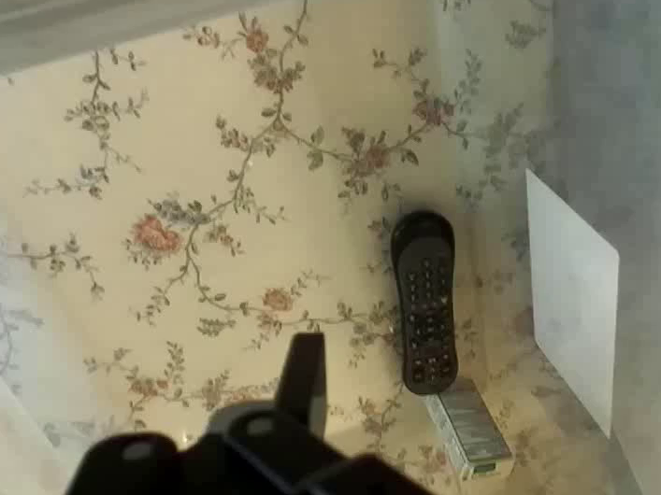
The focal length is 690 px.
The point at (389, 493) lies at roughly 89 millimeters from the camera.
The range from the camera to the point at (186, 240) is 529 millimeters.
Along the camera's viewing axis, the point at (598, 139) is 522 millimeters out.
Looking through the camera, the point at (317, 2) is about 453 millimeters away.
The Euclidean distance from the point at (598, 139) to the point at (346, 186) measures 200 millimeters.
